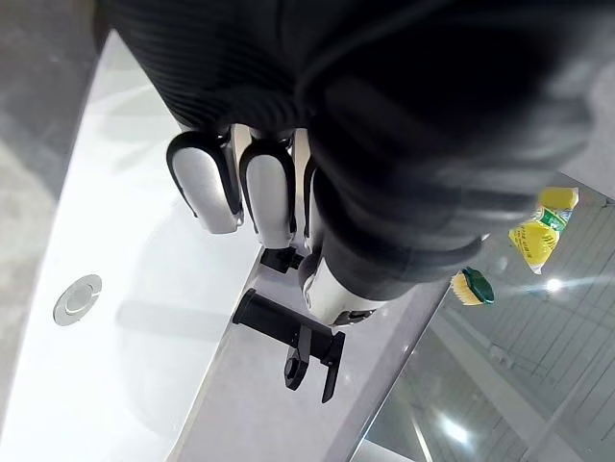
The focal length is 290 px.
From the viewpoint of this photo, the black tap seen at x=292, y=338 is 49.3 centimeters away.
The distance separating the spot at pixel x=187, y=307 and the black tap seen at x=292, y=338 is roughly 19.5 centimeters.
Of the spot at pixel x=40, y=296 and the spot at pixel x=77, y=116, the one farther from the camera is the spot at pixel x=40, y=296.
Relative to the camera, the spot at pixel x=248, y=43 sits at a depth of 6.1 centimeters.
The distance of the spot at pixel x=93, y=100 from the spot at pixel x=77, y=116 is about 1.4 centimeters.
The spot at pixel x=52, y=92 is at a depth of 14.4 centimeters.
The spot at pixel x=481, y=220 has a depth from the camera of 6.1 centimeters.
